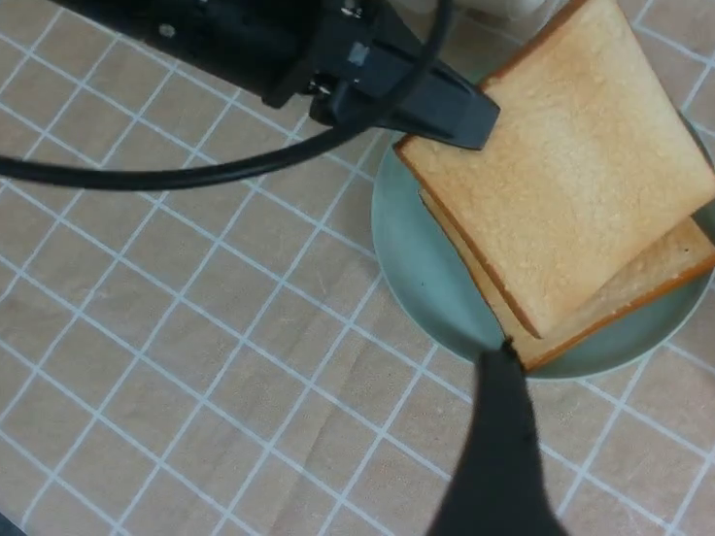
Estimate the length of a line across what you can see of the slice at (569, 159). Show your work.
Actual size ≈ 12.4 cm
Endpoints: (467, 244), (659, 85)
Size in the image = sqrt((659 - 467)^2 + (244 - 85)^2) = 249 px
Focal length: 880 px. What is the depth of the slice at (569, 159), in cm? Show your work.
Depth = focal length * actual size / size in the image = 880 * 12.4 / 249 = 43.8 cm
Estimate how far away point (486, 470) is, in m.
0.087
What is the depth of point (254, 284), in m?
0.513
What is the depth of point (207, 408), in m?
0.493
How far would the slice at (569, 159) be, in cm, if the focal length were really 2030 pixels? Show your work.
Depth = focal length * actual size / size in the image = 2030 * 12.4 / 249 = 101.1 cm
